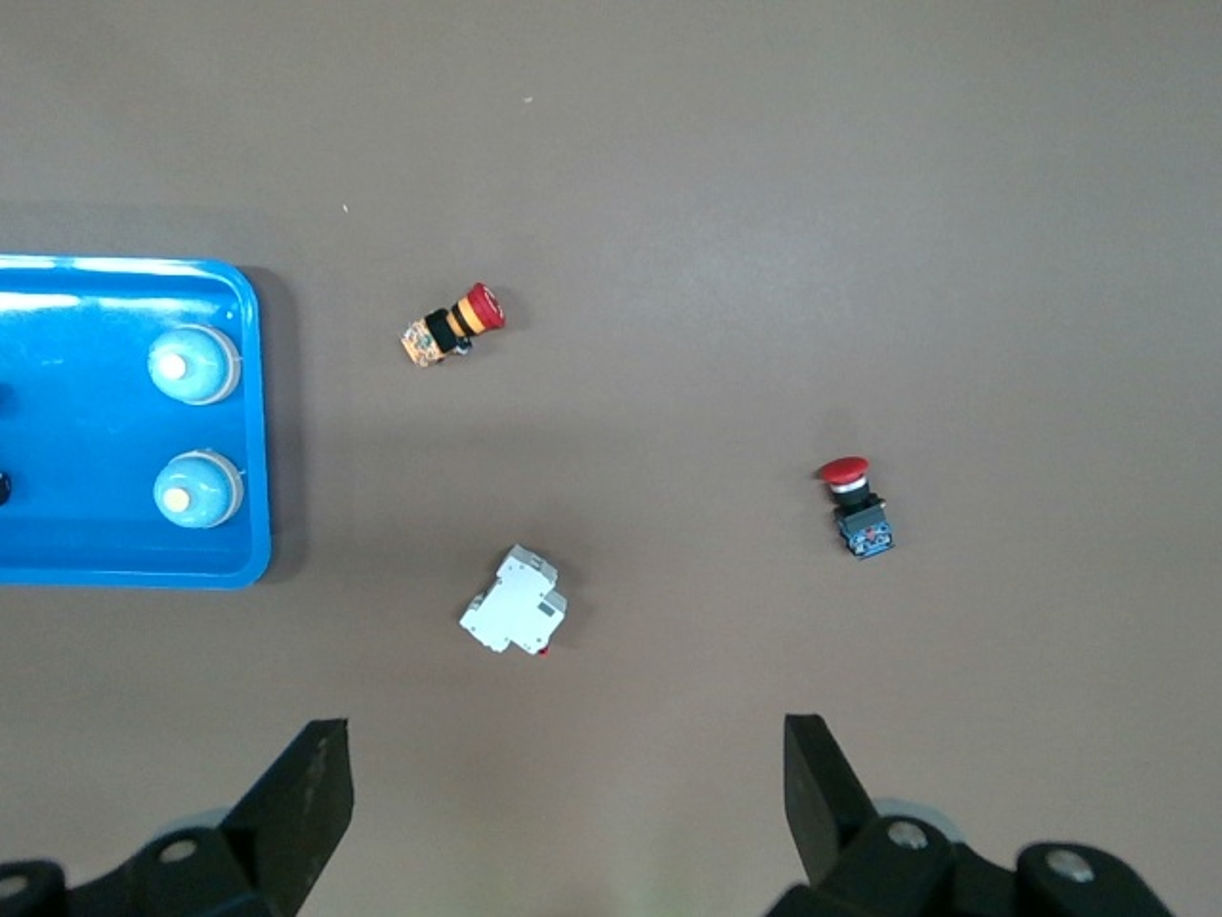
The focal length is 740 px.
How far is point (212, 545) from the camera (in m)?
0.63
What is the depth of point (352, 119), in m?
0.57
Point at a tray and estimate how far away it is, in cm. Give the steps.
Position in the image: (90, 430)
Opposite edges: (135, 258), (135, 585)
Apparent size = 585 - 258 = 327 px
Physical size ≈ 26.4 cm
Distance from the camera = focal length * physical size / apparent size = 740 * 26.4 / 327 = 59.7 cm
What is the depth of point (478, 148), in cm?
57.3
